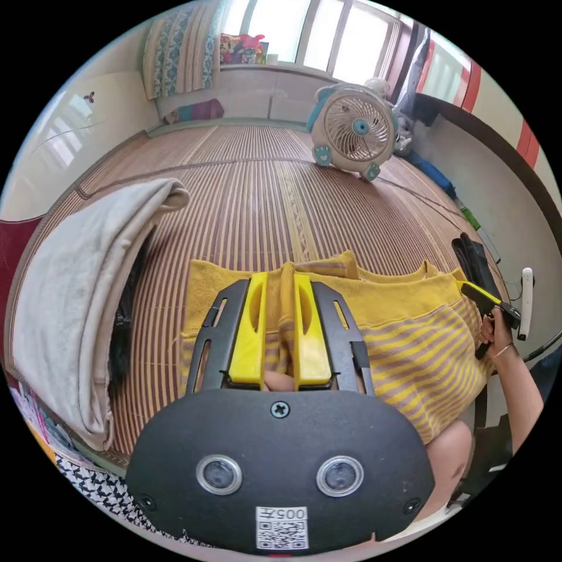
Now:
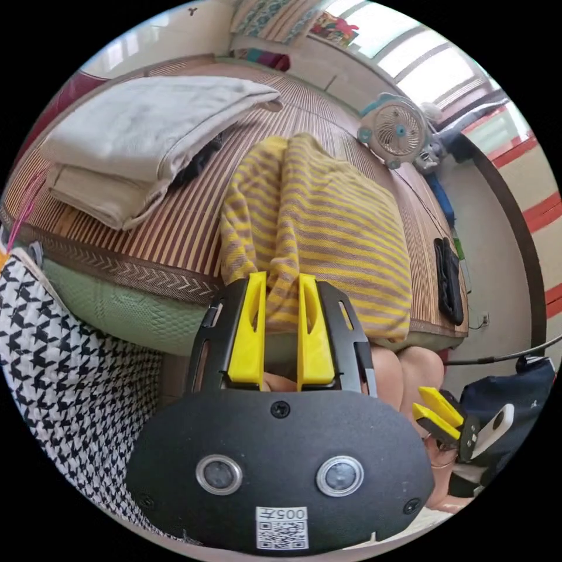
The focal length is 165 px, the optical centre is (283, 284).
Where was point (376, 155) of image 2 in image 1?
[348, 171]
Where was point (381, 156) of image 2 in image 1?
[353, 170]
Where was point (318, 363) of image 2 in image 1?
moved
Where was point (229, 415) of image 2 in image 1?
on the gripper
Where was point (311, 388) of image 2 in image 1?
on the gripper
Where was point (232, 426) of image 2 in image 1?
on the gripper
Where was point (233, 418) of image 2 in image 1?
on the gripper
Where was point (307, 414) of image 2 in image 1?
on the gripper
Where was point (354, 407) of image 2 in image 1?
on the gripper
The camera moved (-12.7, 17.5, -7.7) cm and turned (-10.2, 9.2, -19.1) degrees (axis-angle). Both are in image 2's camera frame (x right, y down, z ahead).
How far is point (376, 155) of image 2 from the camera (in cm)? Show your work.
Match in image 1: (348, 171)
Lens distortion: too large to triangulate
Depth ≈ 53.1 cm
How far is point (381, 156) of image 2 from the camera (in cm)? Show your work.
Match in image 1: (353, 170)
Lens distortion: too large to triangulate
Depth ≈ 51.2 cm
